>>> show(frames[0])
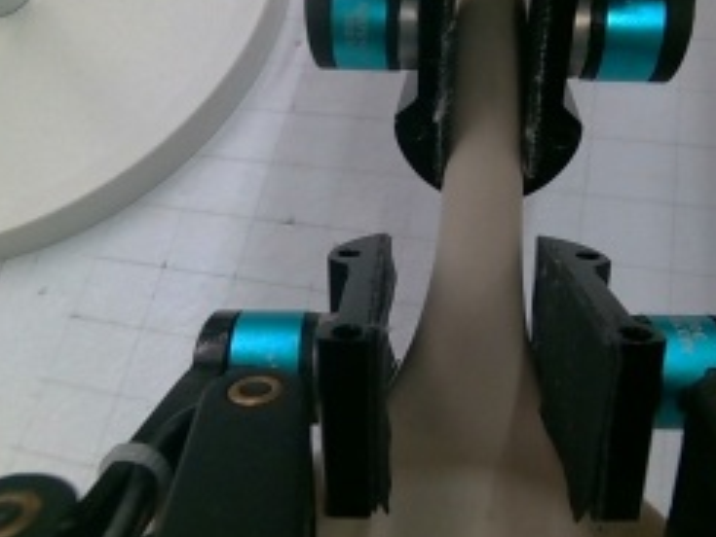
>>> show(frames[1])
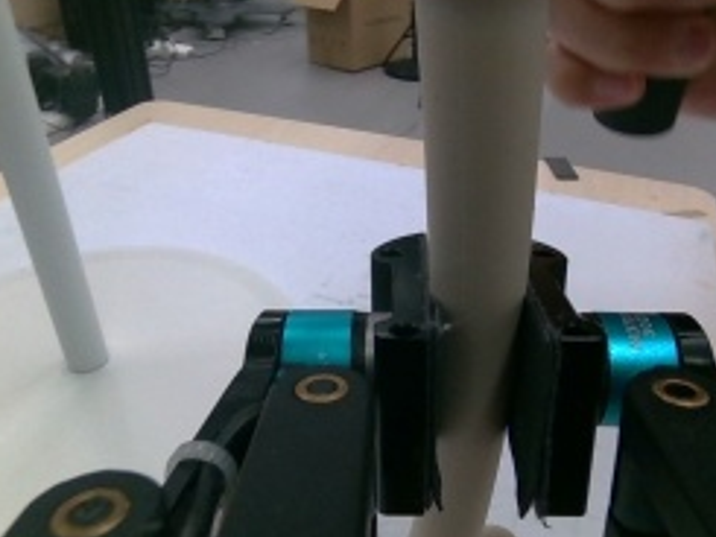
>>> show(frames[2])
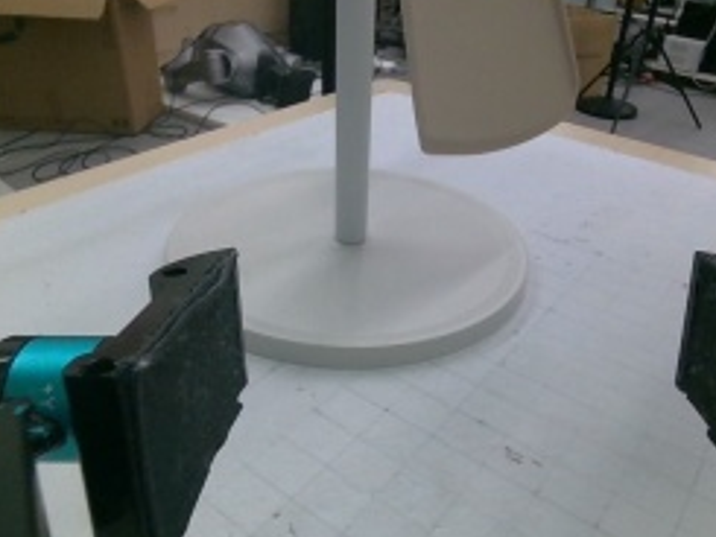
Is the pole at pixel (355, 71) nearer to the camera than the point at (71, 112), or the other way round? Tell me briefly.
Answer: The pole at pixel (355, 71).
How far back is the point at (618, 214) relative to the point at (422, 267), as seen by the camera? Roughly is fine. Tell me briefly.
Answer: 4 inches.
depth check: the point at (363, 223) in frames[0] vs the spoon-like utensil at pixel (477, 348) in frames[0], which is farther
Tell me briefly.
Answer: Farther: the point at (363, 223) in frames[0]
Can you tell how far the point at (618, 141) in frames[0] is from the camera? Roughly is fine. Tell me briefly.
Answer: 7 inches from the camera.
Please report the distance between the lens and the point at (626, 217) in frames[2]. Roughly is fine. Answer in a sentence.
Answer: It's 17 inches away.
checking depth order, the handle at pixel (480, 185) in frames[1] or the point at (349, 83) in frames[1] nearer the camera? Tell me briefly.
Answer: the handle at pixel (480, 185) in frames[1]
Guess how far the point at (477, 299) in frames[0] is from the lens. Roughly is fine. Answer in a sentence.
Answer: The point at (477, 299) in frames[0] sits about 3 inches away.
